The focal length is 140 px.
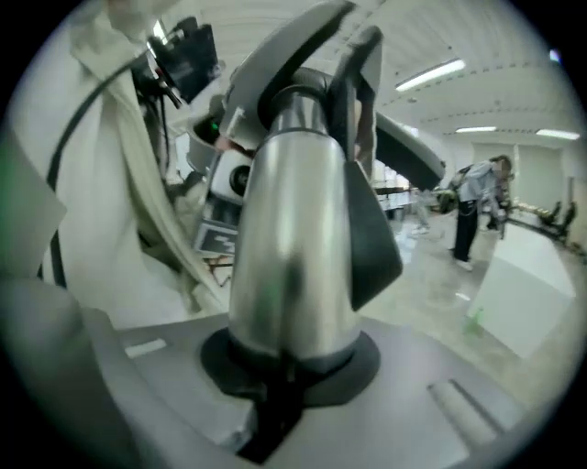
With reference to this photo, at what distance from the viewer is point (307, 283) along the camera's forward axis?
49 mm

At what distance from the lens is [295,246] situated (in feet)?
0.168

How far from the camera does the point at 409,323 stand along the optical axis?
743 millimetres

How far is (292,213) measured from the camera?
0.054 m

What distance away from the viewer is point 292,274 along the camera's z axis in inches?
1.95

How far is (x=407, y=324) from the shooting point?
0.743 meters

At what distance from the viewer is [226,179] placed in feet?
0.225
